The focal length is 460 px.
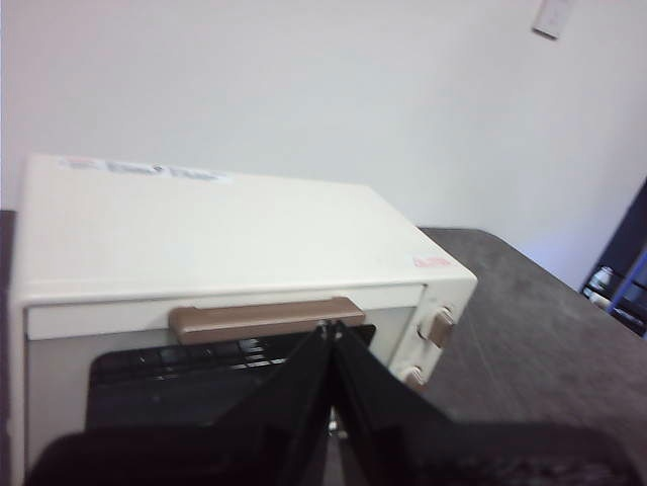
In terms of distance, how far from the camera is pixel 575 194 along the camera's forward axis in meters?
1.245

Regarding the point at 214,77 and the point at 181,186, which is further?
the point at 214,77

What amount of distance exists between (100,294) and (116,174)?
0.567 ft

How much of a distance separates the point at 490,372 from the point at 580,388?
14.7cm

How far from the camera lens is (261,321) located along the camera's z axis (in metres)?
0.290

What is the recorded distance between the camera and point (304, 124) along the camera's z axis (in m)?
0.793

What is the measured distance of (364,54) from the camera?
77.2 cm

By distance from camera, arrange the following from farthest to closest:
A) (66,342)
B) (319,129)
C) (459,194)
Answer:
(459,194)
(319,129)
(66,342)

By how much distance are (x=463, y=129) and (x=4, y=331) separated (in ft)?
2.770

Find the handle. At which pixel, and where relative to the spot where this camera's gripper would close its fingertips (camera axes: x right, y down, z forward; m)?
[265,319], offset (-0.043, 0.019, 0.170)

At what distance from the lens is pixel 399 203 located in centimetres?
99.1

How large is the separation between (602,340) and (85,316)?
2.797ft

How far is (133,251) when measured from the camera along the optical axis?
30.1 centimetres

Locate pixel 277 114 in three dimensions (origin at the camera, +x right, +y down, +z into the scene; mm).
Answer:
(-89, -213, 762)

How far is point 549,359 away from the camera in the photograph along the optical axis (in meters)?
0.719

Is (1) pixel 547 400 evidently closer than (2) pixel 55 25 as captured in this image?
No

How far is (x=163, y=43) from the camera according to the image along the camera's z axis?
63.3 cm

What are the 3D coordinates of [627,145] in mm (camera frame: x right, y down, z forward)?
(789, -262, 1229)
